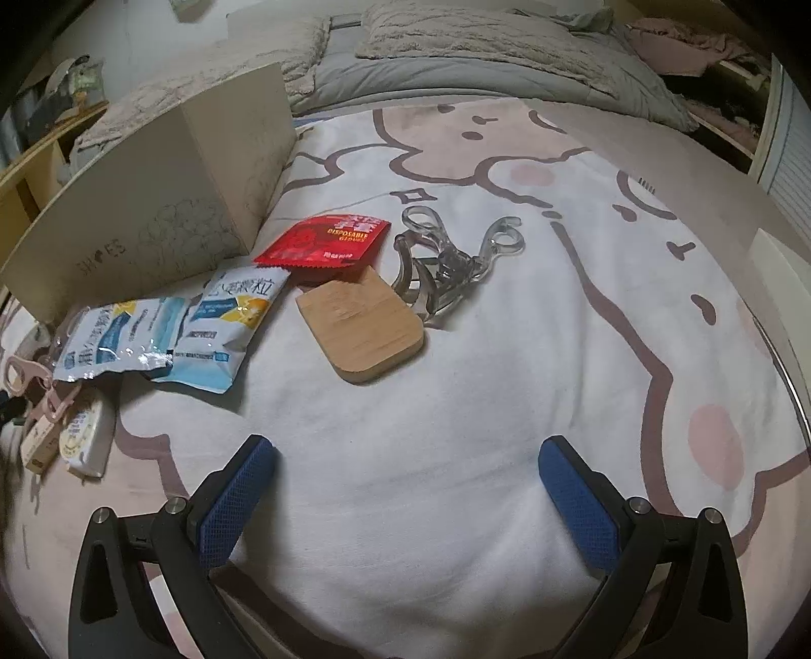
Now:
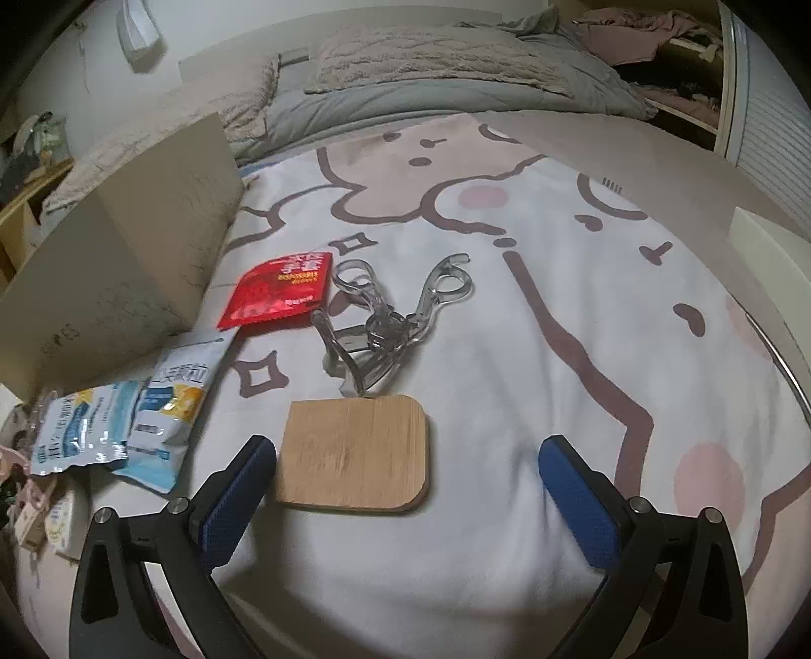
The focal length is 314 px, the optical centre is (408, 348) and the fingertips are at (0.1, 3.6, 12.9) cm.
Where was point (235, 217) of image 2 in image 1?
[291, 161]
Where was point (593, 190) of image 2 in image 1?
[631, 186]
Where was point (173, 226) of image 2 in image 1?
[241, 157]
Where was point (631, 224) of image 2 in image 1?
[661, 222]
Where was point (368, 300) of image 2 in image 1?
[436, 240]
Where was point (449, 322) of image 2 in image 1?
[504, 270]
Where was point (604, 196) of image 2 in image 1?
[640, 194]
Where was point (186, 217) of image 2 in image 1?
[251, 151]
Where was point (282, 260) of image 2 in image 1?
[339, 217]
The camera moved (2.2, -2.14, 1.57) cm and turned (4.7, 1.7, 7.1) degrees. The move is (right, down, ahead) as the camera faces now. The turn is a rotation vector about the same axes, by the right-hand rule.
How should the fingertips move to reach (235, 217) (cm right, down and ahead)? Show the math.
Match in image 1: (291, 161)
Lens distortion: too large to triangulate
Estimated depth ~ 24.8 cm
Right of the camera ~ -16.6 cm
Down from the camera ~ -12.6 cm
Offset = (right, down, depth) - fingertips = (-16.6, -12.6, 24.8) - (0.1, 3.6, 12.9) = (-16.7, -16.2, 11.9) cm
Would closing now pinch that exact spot? no
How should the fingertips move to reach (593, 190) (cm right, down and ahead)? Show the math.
Match in image 1: (631, 186)
Lens distortion: too large to triangulate
Estimated depth ~ 20.2 cm
Right of the camera ~ 15.4 cm
Down from the camera ~ -13.1 cm
Offset = (right, down, depth) - fingertips = (15.4, -13.1, 20.2) - (0.1, 3.6, 12.9) = (15.3, -16.7, 7.3) cm
Would closing now pinch that exact spot? no
